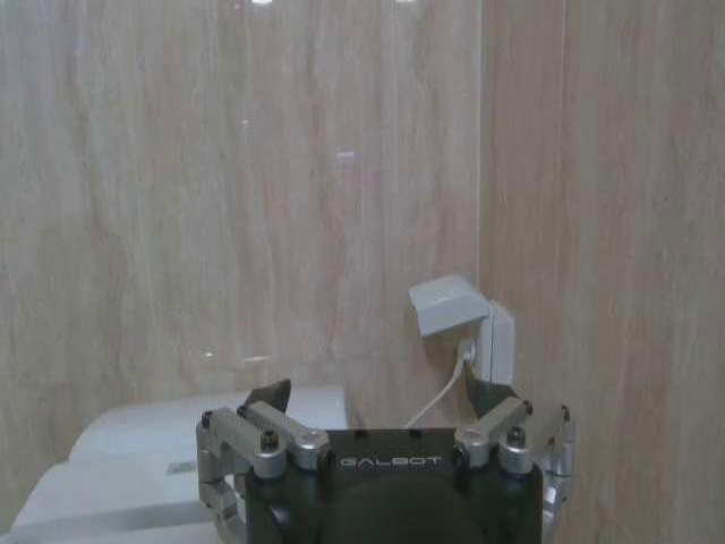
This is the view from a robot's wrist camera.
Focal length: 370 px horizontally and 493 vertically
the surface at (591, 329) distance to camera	40.5 cm
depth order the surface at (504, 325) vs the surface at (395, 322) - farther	The surface at (395, 322)
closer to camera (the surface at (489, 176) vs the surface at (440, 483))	The surface at (440, 483)
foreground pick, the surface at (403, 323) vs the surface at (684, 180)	The surface at (684, 180)
